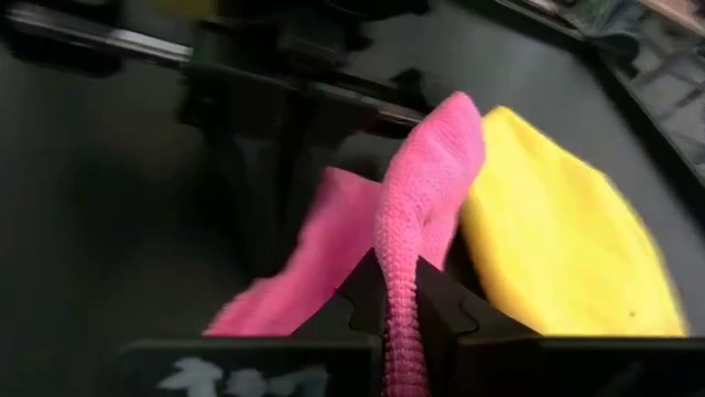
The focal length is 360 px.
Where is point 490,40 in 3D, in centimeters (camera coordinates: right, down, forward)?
(15.8, -18.5, 41.3)

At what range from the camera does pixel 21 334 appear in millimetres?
113

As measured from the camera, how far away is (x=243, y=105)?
13.0 cm

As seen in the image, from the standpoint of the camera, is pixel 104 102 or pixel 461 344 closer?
pixel 461 344

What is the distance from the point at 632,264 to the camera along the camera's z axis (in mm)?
224

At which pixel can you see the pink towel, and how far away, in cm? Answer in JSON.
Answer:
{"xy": [399, 289], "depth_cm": 8.1}

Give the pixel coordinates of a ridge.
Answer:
[442,154]

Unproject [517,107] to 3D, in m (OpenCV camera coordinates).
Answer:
(0.155, -0.088, 0.340)

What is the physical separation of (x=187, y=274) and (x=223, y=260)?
14 mm

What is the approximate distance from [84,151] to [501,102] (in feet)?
1.05

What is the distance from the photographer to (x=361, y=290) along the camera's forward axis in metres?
0.07

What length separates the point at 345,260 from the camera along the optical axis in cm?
15.9

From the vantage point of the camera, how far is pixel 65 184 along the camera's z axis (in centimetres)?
14.4

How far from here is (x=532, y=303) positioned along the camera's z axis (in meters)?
0.18

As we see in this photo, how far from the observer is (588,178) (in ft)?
0.85

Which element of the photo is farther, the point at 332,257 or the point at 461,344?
the point at 332,257

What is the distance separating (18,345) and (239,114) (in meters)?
0.10

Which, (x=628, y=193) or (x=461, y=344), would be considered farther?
(x=628, y=193)

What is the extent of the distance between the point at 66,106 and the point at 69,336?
0.11 meters
